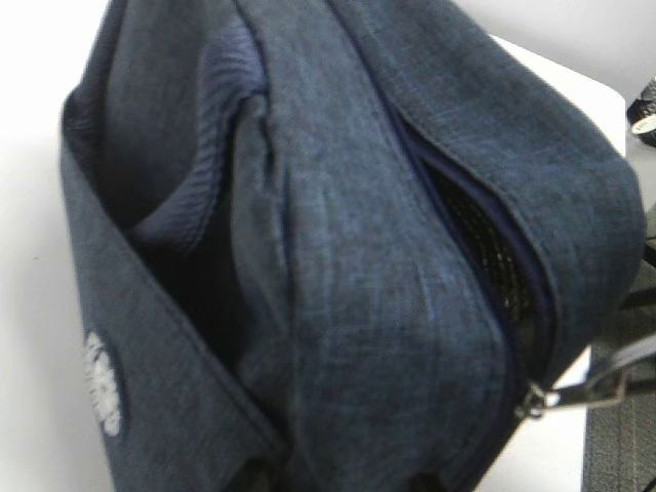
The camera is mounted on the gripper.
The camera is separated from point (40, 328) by 0.272 metres.
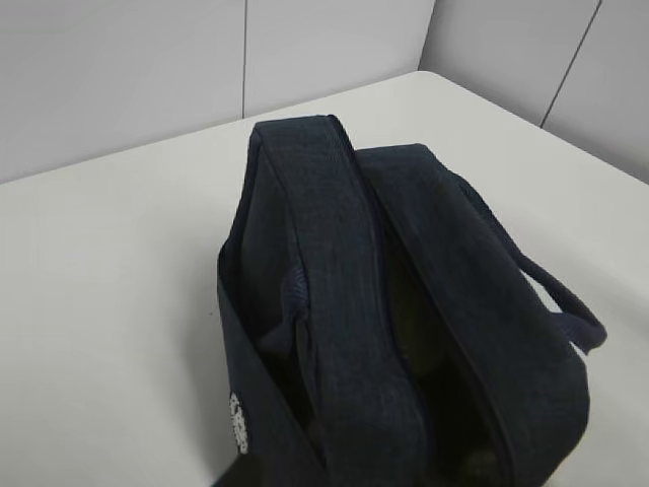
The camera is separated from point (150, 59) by 0.543 metres.
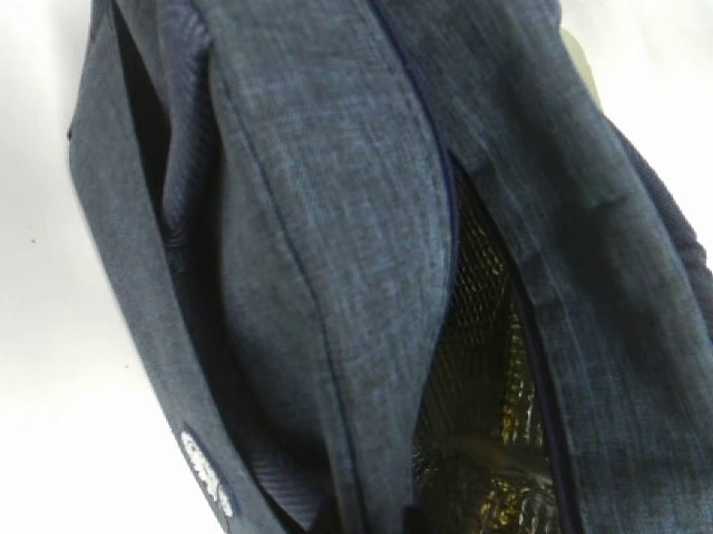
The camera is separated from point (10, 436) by 0.268 metres.
